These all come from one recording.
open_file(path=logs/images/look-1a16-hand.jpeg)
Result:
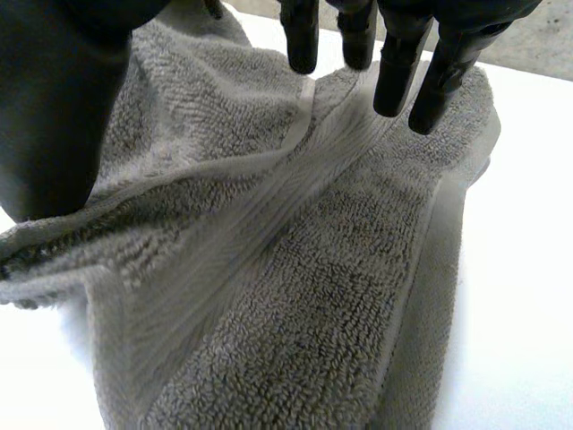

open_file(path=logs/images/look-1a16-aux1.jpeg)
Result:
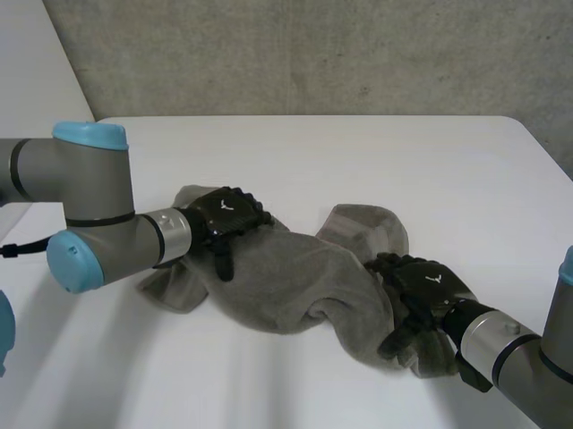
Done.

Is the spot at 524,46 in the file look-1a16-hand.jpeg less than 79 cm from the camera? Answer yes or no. Yes.
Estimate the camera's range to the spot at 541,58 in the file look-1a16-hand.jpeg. Around 57.6 cm.
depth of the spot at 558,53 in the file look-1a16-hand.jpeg Around 56.2 cm.
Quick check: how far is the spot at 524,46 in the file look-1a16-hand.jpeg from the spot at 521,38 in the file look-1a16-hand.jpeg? Around 1.5 cm.
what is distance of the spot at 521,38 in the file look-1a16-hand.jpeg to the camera Around 58.1 cm.
